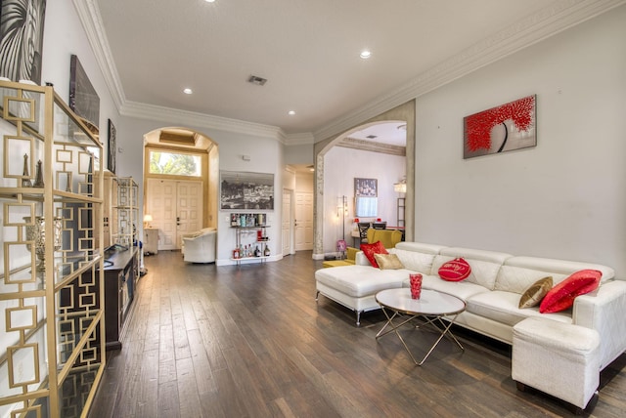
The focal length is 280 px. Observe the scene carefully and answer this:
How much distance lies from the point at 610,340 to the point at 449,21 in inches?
134

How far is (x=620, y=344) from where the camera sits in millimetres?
2385

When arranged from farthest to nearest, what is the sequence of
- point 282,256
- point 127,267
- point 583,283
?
point 282,256
point 127,267
point 583,283

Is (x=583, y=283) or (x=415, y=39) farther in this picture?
(x=415, y=39)

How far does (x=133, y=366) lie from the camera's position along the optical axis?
7.97ft

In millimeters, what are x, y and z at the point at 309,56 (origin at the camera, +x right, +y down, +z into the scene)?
(-48, -2125, 3943)

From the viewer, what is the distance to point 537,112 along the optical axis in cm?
320

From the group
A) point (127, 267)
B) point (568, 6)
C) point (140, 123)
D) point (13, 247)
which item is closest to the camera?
point (13, 247)

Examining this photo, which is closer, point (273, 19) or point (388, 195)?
point (273, 19)

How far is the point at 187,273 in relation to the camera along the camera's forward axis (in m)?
5.85

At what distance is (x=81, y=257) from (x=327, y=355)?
2.26 meters

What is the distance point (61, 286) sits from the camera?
1426 mm

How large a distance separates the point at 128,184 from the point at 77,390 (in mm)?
3572

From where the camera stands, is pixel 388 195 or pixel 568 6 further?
pixel 388 195

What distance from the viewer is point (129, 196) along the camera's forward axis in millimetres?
4734

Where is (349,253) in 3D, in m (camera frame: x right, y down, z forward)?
(0.69, 0.83, 5.30)

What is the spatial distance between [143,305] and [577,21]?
6.07 metres

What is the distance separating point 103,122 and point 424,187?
4.98 metres

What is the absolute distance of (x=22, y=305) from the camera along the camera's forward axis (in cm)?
134

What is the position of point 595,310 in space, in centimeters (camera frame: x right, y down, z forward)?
(206, 74, 207)

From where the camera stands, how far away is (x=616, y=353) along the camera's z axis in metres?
2.37

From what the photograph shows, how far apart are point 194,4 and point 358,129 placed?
4.03 metres

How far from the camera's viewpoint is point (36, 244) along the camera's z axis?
1.59 meters
